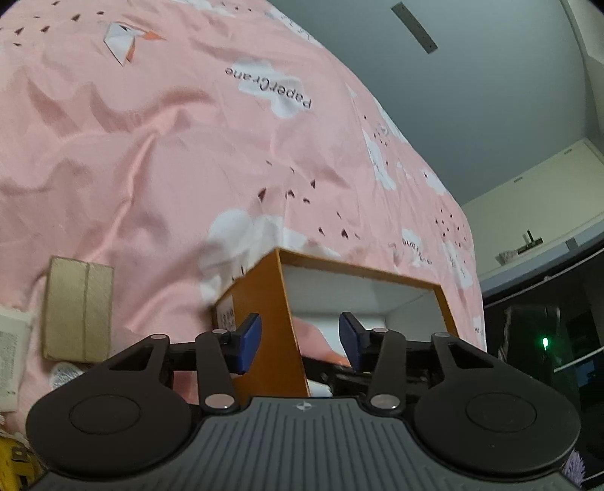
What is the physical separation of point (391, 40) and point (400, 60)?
0.160 meters

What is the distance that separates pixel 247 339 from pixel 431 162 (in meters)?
2.487

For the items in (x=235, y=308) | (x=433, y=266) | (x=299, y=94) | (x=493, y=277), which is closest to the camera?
(x=235, y=308)

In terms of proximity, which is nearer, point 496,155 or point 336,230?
point 336,230

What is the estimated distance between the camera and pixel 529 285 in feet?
5.613

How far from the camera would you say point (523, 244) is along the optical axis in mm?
1816

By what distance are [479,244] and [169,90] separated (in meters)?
2.574

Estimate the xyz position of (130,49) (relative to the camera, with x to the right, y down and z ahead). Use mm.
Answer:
(-194, -228, 209)

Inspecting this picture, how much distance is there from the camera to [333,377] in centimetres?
18.8

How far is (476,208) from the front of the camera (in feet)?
7.633

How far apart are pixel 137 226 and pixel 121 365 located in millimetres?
162

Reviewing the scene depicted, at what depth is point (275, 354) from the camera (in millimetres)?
180

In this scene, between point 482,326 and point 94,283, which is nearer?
point 94,283

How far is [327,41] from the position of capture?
59.27 inches

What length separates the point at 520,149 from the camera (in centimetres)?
186.9

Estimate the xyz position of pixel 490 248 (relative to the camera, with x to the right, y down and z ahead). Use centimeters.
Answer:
(162.7, -3.5, 206.2)

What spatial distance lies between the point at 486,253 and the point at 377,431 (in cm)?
256.6

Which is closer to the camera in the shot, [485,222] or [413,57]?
[413,57]

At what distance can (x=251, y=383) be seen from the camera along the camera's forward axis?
19.0cm

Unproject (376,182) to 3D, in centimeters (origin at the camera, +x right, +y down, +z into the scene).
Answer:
(16.9, -16.0, 61.7)

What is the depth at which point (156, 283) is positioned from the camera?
19.8cm

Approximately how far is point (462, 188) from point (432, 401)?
109.69 inches

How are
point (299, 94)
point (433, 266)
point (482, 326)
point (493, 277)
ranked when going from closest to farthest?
point (299, 94)
point (433, 266)
point (482, 326)
point (493, 277)
